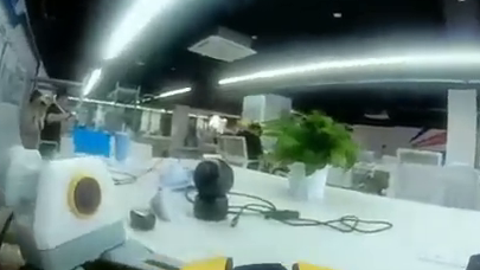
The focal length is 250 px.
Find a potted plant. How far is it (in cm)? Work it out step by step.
Pixel: (313, 142)
Edge pixels: (285, 165), (347, 130)
Apparent size = √((347 − 285)² + (165 − 130)²) = 71 px
True size ≈ 24.9 cm
Distance = focal length × true size / apparent size = 250 × 24.9 / 71 = 87.7 cm
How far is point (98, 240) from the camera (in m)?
0.131
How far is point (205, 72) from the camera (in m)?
5.126
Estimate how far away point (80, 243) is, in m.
0.114
